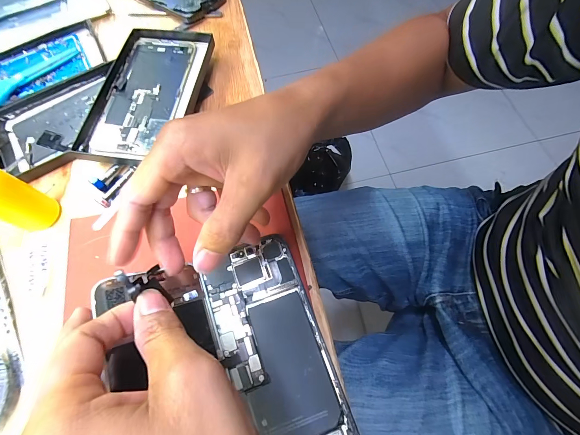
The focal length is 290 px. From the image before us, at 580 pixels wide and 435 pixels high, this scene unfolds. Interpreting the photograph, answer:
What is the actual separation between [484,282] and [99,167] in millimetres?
428

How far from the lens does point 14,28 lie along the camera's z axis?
1.067ft

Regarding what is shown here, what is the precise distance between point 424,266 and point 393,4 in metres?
1.572

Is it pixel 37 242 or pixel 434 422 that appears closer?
pixel 37 242

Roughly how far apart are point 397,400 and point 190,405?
0.277 meters

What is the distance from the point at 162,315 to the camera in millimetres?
144

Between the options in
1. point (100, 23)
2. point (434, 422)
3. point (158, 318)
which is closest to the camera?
point (158, 318)

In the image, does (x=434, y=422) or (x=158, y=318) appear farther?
(x=434, y=422)

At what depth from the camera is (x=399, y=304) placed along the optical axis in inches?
16.70

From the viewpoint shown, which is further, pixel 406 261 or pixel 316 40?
pixel 316 40

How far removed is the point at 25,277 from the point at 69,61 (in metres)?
0.256

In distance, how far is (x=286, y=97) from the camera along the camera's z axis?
173 millimetres

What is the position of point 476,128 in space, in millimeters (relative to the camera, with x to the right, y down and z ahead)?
(651, -315, 1038)

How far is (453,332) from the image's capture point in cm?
34.6

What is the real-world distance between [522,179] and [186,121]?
1288 millimetres

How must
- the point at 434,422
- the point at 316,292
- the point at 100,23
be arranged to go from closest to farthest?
the point at 316,292 < the point at 434,422 < the point at 100,23

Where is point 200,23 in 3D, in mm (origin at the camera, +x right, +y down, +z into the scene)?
(-116, -251, 352)

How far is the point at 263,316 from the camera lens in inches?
8.78

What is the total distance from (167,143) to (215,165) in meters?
0.027

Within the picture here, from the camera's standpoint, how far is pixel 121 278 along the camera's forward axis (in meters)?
0.192

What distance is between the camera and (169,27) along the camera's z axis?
35.4cm

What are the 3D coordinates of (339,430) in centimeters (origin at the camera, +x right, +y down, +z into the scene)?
(3.1, 13.9, 19.9)

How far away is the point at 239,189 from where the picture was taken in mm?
154
